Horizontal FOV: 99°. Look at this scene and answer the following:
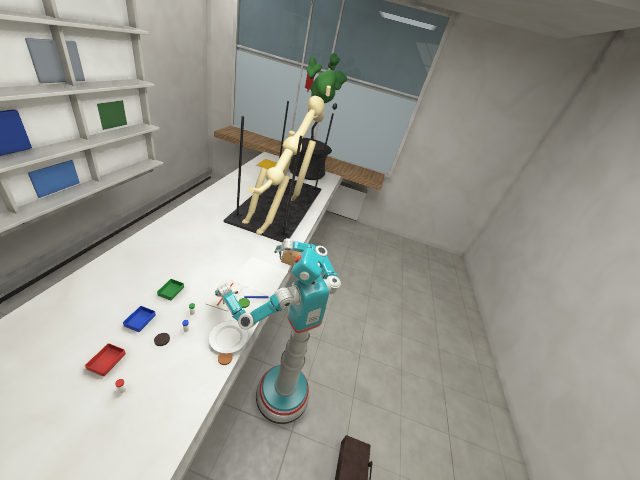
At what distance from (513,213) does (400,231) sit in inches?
59.89

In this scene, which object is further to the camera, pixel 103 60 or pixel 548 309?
pixel 548 309

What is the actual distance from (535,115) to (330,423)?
12.874 feet

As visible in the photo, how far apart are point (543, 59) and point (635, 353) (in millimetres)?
2970

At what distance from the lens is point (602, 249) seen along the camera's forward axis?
6.944 feet

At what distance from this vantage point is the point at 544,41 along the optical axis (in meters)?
2.894

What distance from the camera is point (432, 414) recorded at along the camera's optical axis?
2294 mm

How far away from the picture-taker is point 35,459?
0.964 m

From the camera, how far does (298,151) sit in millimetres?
1880

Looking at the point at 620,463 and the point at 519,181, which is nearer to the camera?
the point at 620,463

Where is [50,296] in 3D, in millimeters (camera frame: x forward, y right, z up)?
(1448, -1413, -296)

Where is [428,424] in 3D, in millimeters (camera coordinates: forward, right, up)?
(2222, 873, -1484)

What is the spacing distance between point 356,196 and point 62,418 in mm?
3699

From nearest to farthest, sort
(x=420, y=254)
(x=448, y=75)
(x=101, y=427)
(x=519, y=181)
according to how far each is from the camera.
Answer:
1. (x=101, y=427)
2. (x=448, y=75)
3. (x=519, y=181)
4. (x=420, y=254)

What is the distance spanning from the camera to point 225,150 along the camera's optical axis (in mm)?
4499

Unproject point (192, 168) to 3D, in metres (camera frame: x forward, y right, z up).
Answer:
(4.338, -2.002, 1.123)

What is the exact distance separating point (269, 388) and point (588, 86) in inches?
167.42

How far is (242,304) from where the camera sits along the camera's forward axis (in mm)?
1662

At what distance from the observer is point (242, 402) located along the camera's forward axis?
205.1cm

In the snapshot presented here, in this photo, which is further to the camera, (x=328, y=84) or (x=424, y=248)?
(x=424, y=248)

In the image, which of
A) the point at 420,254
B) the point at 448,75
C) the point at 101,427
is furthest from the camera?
the point at 420,254

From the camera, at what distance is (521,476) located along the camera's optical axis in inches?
81.51

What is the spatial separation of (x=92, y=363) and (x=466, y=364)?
300.6 centimetres
